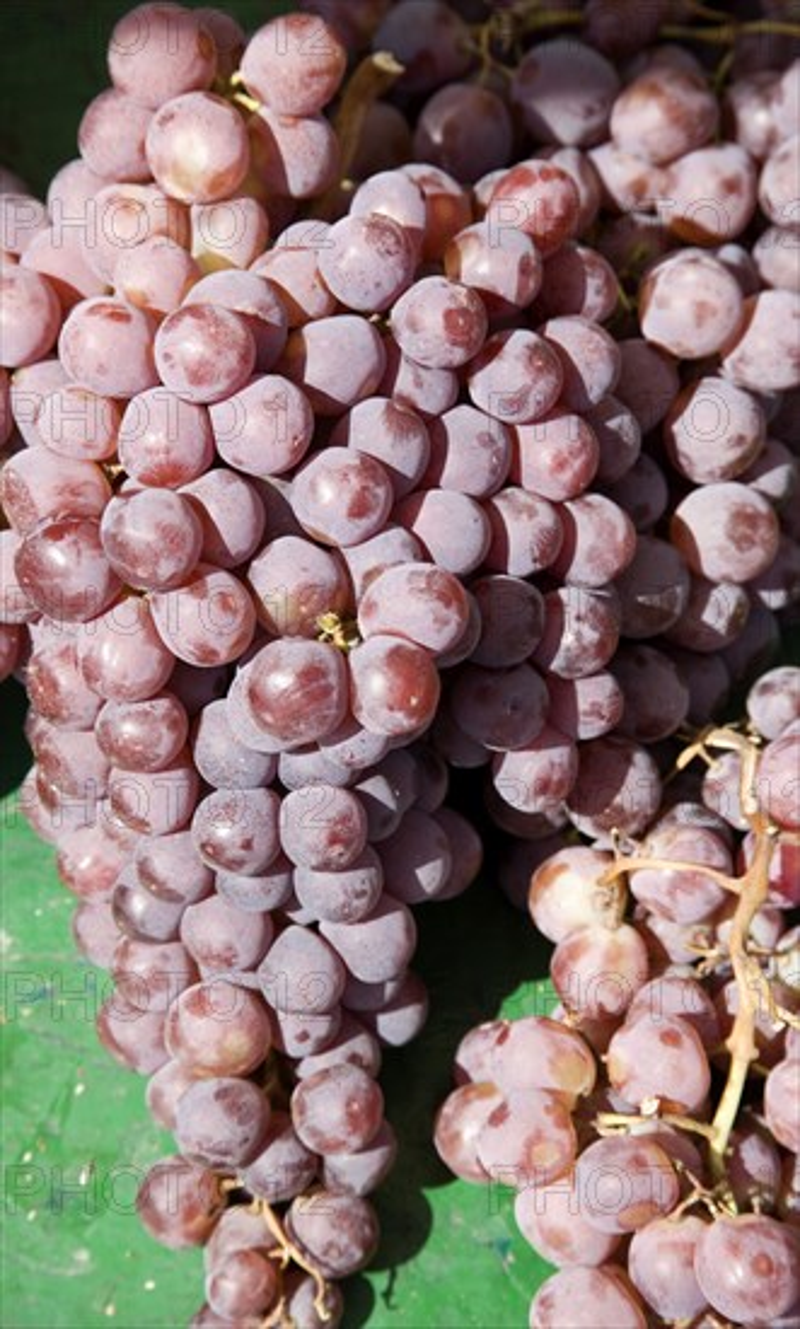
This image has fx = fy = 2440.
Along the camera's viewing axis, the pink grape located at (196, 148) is 17.4 inches out.
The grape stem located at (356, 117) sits 19.2 inches from the camera.
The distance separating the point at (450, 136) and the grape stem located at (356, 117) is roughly 0.8 inches.
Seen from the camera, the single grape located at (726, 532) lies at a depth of 18.6 inches.
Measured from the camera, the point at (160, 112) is 17.6 inches away.
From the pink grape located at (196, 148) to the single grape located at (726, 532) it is 4.9 inches.
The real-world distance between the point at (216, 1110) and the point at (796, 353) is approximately 7.2 inches.
